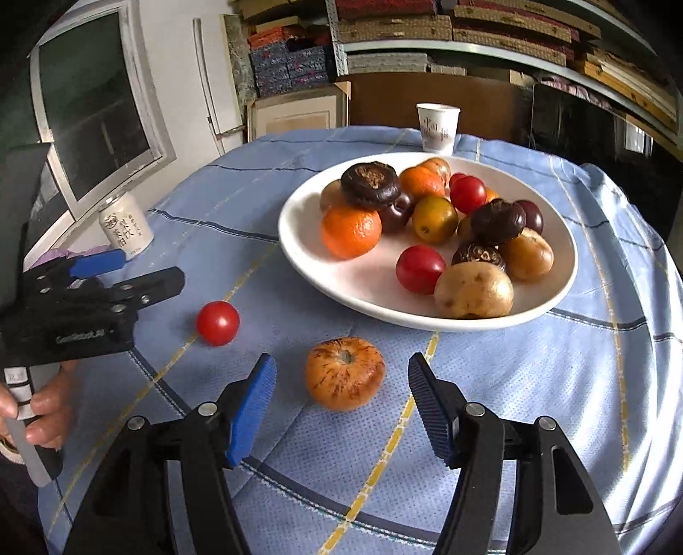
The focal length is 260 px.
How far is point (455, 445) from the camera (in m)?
0.064
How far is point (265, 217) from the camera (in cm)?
28.3
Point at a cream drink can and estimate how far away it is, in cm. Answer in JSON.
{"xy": [126, 229], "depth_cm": 24.9}
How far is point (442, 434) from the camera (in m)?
0.071
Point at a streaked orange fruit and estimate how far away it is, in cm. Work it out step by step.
Location: (345, 374)
Edge pixels: (305, 374), (385, 374)
Apparent size = 385 - 305 = 80 px
True size ~ 3.9 cm
Distance = focal length * true size / apparent size = 260 * 3.9 / 80 = 12.7 cm
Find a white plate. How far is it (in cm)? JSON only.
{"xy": [307, 265], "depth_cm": 16.6}
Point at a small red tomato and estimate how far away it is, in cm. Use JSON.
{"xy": [218, 322], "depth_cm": 15.5}
